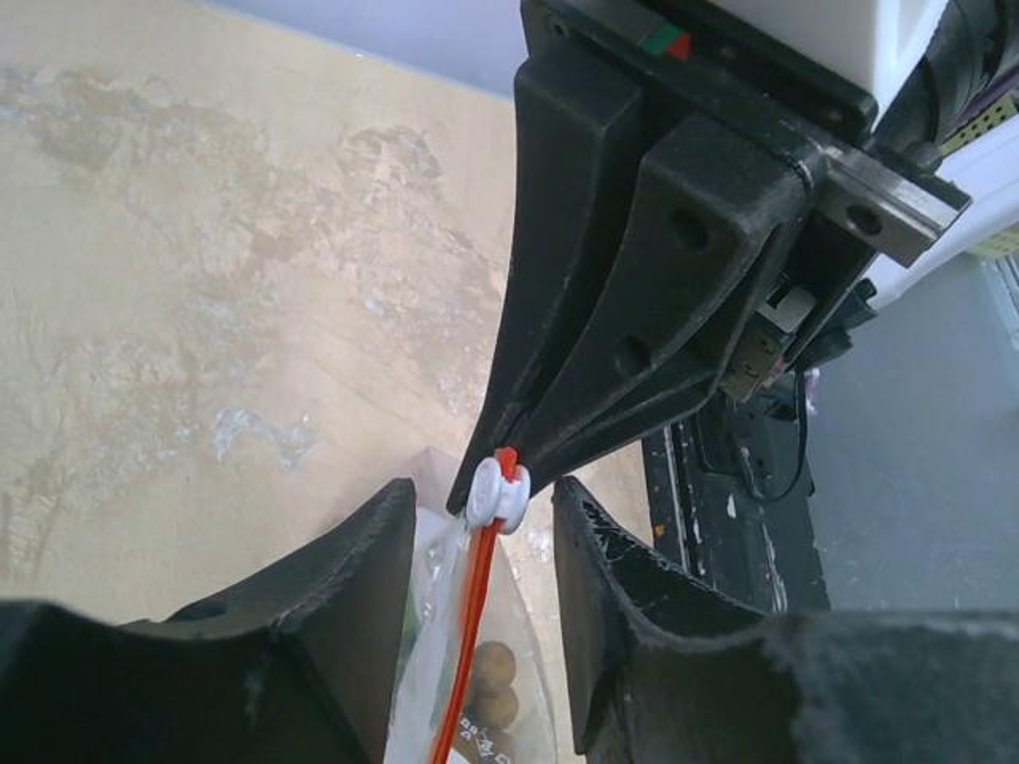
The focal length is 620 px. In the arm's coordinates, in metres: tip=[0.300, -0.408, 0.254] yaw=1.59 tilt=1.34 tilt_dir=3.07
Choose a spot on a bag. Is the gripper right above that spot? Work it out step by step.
Bag: at (494, 720)
Spot straight below the gripper: (483, 491)
Error right in the picture ≈ 0.079 m
Error up in the picture ≈ -0.050 m
Picture right, in the arm's axes = (cos(yaw), sin(yaw)) = (cos(1.59), sin(1.59)) = (-0.019, 1.000)
Picture up, in the arm's axes = (-sin(yaw), cos(yaw)) = (-1.000, -0.019)
Move = error right × picture right + error up × picture up = 0.079 × (-0.019, 1.000) + (-0.050) × (-1.000, -0.019) = (0.048, 0.080) m
New position = tip + move = (0.300, -0.408) + (0.048, 0.080) = (0.348, -0.328) m
Length of the move = √(0.048² + 0.080²) = 0.093 m
Lined up (within 0.02 m)? 0.093 ≥ 0.02, so no
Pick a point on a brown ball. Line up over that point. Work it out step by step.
Brown ball: at (494, 667)
Spot straight below the gripper: (483, 491)
Error right in the picture ≈ 0.080 m
Error up in the picture ≈ -0.024 m
Picture right, in the arm's axes = (cos(yaw), sin(yaw)) = (cos(1.59), sin(1.59)) = (-0.019, 1.000)
Picture up, in the arm's axes = (-sin(yaw), cos(yaw)) = (-1.000, -0.019)
Move = error right × picture right + error up × picture up = 0.080 × (-0.019, 1.000) + (-0.024) × (-1.000, -0.019) = (0.022, 0.080) m
New position = tip + move = (0.300, -0.408) + (0.022, 0.080) = (0.322, -0.328) m
Length of the move = √(0.022² + 0.080²) = 0.083 m
Lined up before the move (within 0.02 m)? 0.083 ≥ 0.02, so no
